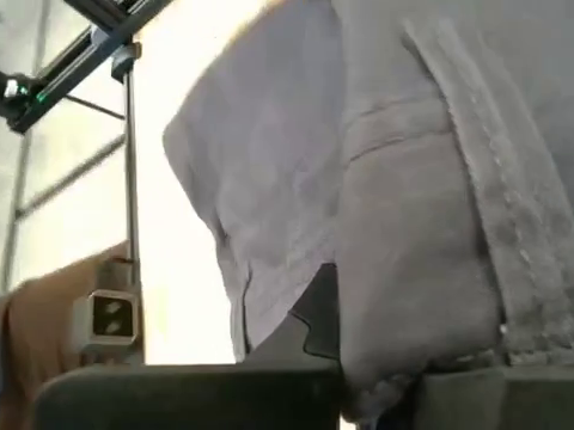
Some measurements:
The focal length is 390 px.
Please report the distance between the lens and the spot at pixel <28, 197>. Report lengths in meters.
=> Approximately 2.401 meters.
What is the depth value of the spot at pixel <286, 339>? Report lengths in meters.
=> Roughly 0.065 meters.
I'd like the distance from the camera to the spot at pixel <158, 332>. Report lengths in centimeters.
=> It's 35.2 centimeters away.
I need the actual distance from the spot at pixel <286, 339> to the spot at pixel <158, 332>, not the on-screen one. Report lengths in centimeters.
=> Around 32.0 centimeters.
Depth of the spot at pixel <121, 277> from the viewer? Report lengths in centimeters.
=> 38.1 centimeters, roughly.
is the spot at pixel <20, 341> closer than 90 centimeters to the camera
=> Yes.
